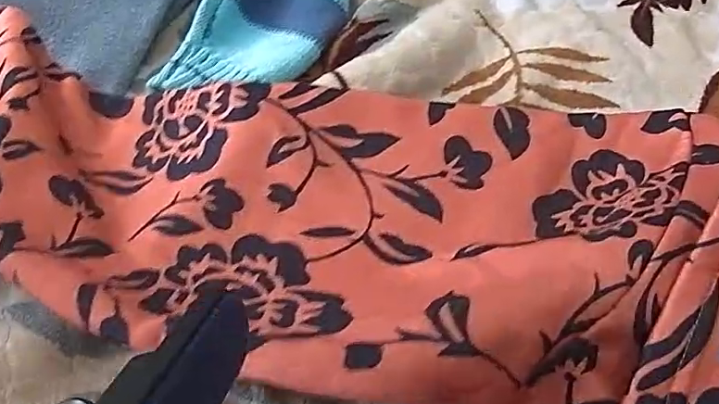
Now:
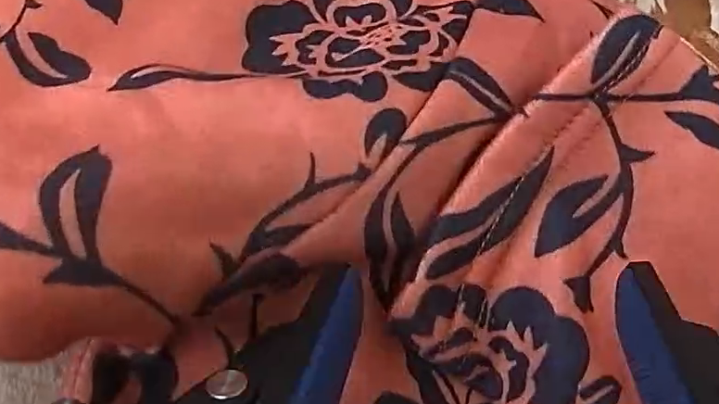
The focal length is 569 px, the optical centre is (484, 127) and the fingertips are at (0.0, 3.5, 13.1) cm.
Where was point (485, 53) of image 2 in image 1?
[699, 195]
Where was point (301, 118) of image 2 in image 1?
[584, 256]
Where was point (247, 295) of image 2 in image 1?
[560, 373]
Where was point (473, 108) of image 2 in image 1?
[695, 234]
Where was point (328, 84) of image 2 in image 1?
[598, 234]
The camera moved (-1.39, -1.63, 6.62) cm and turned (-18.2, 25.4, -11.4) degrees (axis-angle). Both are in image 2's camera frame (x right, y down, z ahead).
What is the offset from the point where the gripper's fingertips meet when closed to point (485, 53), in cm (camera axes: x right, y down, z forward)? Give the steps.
Match in image 1: (699, 195)
Lens distortion: too large to triangulate
Estimated depth ≈ 15.2 cm
Right of the camera = (x − centre x) × depth / focal length = (485 − 484) × 15.2 / 569 = 0.0 cm
Down from the camera = (y − centre y) × depth / focal length = (53 − 127) × 15.2 / 569 = -2.0 cm
From the fingertips = (right, down, depth) − fingertips = (0.0, -2.0, 15.2) − (0.0, 3.5, 13.1) = (0.0, -5.5, 2.1) cm
Between the fingers? no
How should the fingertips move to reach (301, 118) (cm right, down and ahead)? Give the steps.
Match in image 1: (584, 256)
Lens distortion: too large to triangulate
Estimated depth ≈ 11.5 cm
Right of the camera = (x − centre x) × depth / focal length = (301 − 484) × 11.5 / 569 = -3.7 cm
Down from the camera = (y − centre y) × depth / focal length = (118 − 127) × 11.5 / 569 = -0.2 cm
From the fingertips = (right, down, depth) − fingertips = (-3.7, -0.2, 11.5) − (0.0, 3.5, 13.1) = (-3.7, -3.7, -1.6) cm
Between the fingers? no
